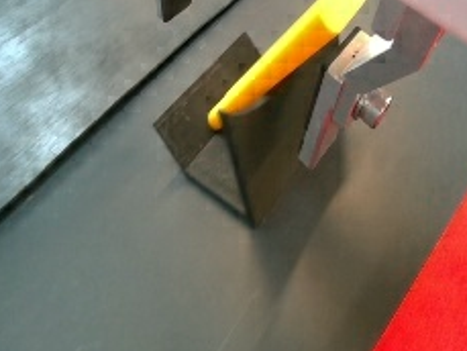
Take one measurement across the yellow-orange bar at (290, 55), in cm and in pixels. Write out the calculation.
Physical size ≈ 1.9 cm
Edge pixels: (276, 41), (299, 64)
Size in pixels = √((299 - 276)² + (64 - 41)²) = 33 px
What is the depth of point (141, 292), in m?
0.216
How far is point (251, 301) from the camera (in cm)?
18.9
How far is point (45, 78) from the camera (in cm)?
36.0
